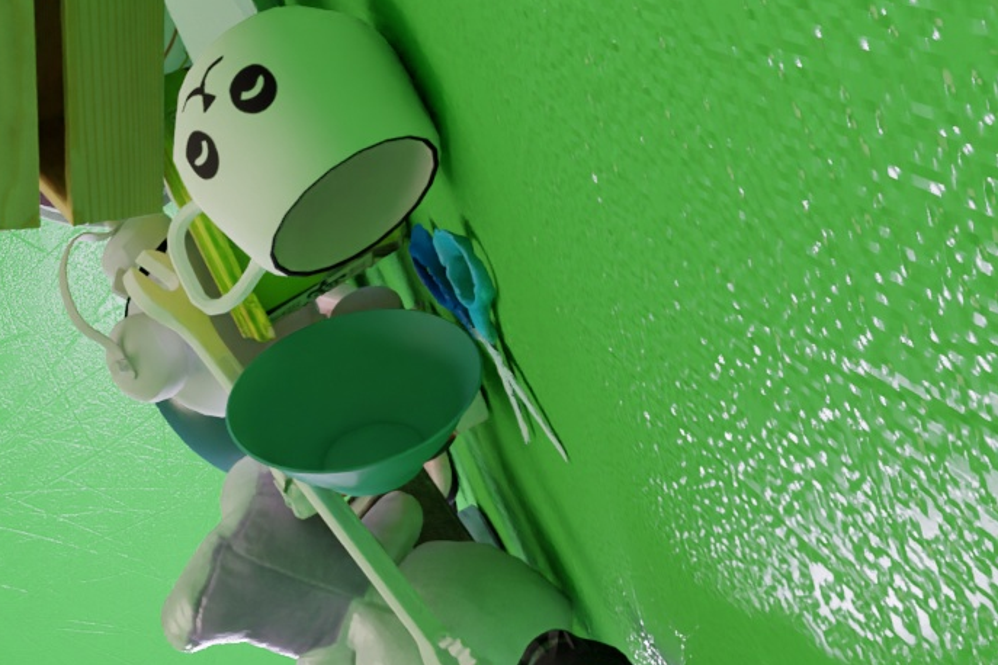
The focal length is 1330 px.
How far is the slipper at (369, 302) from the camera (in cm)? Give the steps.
Opposite edges: (324, 295), (455, 489)
Physical size across the view ≈ 16.3 cm
Size in pixels = √((455 − 324)² + (489 − 295)²) = 234 px
Distance from the camera = focal length × physical size / size in pixels = 1330 × 16.3 / 234 = 92.6 cm
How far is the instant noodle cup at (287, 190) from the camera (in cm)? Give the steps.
Opposite edges: (225, 39), (223, 315)
Physical size across the view ≈ 13.8 cm
Size in pixels = √((225 − 223)² + (315 − 39)²) = 276 px
Distance from the camera = focal length × physical size / size in pixels = 1330 × 13.8 / 276 = 66.5 cm
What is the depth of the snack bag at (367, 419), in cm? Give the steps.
Opposite edges: (250, 367), (483, 367)
Physical size across the view ≈ 12.3 cm
Size in pixels = 483 − 250 = 233 px
Distance from the camera = focal length × physical size / size in pixels = 1330 × 12.3 / 233 = 70.2 cm
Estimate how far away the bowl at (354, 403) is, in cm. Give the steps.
Opposite edges: (228, 398), (477, 398)
Physical size across the view ≈ 11.7 cm
Size in pixels = 477 − 228 = 249 px
Distance from the camera = focal length × physical size / size in pixels = 1330 × 11.7 / 249 = 62.5 cm
